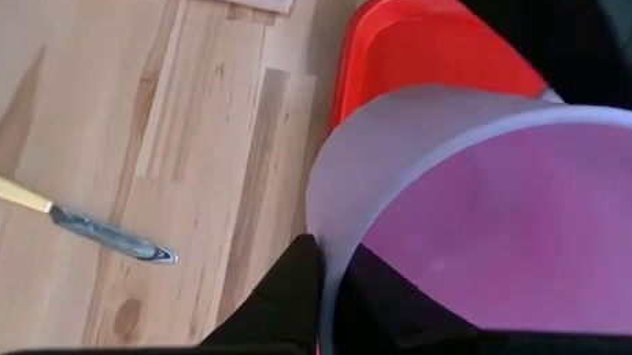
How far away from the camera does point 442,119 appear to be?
3.71 inches

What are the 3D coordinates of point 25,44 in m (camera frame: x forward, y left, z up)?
(0.359, 0.250, 0.115)

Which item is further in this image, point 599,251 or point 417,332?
point 599,251

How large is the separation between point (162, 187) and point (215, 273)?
80mm

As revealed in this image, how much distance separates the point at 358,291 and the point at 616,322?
0.281 feet

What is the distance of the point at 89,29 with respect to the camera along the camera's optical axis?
36.9cm

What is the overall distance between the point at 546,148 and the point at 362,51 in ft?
0.902

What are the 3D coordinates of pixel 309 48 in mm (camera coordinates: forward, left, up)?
(387, 7, 112)

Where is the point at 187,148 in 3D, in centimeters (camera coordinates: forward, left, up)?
(35.4, 10.5, 2.3)

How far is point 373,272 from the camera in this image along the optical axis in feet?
0.270

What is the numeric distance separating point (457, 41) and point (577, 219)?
30.4 centimetres

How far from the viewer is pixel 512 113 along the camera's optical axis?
0.263 feet

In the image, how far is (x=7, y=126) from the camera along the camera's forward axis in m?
0.340

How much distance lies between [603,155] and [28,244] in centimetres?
36.1

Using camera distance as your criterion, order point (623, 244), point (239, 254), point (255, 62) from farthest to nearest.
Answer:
point (255, 62) > point (239, 254) > point (623, 244)

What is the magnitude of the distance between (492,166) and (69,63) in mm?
354

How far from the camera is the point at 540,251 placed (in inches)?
5.53

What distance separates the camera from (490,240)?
0.487 ft

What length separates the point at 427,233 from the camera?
5.80 inches

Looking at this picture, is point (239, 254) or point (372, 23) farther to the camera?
point (372, 23)

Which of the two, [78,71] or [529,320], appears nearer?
[529,320]

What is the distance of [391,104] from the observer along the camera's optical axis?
134 millimetres

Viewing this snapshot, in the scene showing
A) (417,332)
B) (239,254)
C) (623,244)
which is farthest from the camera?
(239,254)
